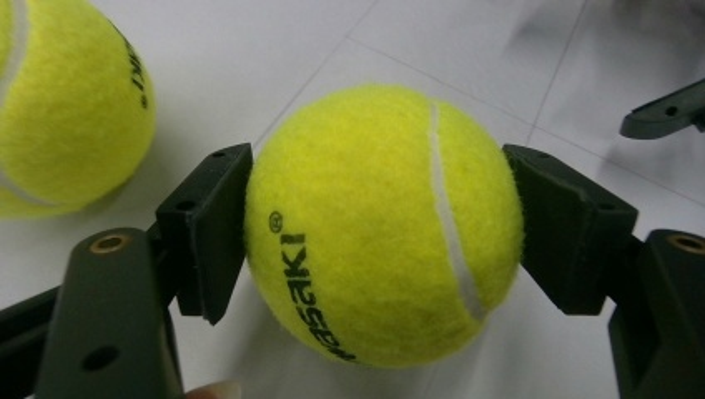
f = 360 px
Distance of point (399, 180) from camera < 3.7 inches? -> yes
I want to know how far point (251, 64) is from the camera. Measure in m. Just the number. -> 0.16
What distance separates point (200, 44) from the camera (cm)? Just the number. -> 16
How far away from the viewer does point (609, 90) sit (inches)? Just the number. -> 7
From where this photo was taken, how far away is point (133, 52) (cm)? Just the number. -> 10
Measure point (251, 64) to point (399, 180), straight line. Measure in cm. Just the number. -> 12
